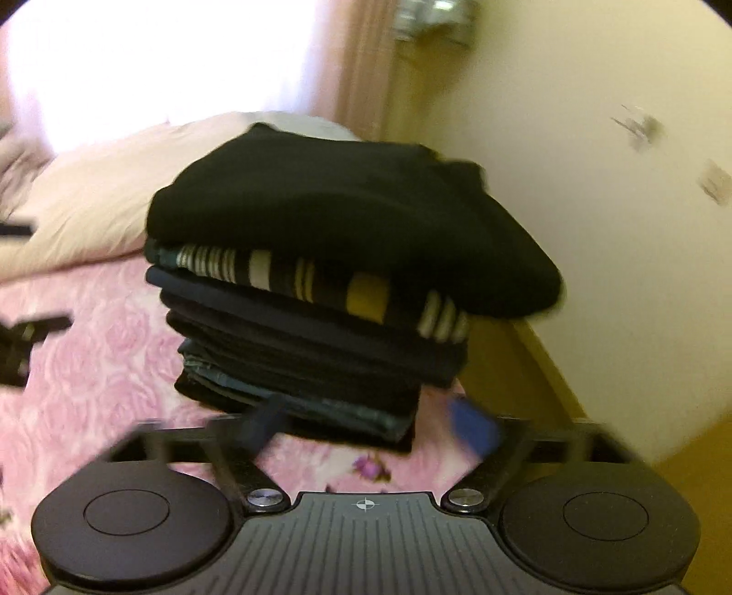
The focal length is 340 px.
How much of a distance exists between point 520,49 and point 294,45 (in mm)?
915

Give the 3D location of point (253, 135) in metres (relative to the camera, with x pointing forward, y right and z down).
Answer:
(0.344, -0.128, -0.213)

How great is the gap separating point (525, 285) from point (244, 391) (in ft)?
1.104

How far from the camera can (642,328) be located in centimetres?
75.0

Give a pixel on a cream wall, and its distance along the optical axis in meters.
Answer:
(594, 229), 0.878 meters

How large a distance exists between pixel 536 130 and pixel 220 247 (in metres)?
1.252

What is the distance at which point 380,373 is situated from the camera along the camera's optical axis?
33.2 centimetres

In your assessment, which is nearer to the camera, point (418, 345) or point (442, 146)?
point (418, 345)

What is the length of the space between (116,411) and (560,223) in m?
1.327

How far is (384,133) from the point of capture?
143.9cm

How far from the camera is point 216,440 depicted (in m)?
0.076

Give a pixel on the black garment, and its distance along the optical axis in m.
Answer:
[338, 229], 0.234 m

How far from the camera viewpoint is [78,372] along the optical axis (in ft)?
1.396

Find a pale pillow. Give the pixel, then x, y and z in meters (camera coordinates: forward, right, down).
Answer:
[91, 215], at (0.553, -0.609, -0.226)

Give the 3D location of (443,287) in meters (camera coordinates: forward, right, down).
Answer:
(0.251, 0.063, -0.021)

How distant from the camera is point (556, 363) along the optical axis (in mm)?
1079

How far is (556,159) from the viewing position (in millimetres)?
961

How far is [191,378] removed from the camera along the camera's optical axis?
0.431 m

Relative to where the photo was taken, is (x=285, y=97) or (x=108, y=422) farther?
(x=285, y=97)

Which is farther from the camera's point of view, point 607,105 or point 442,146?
point 442,146
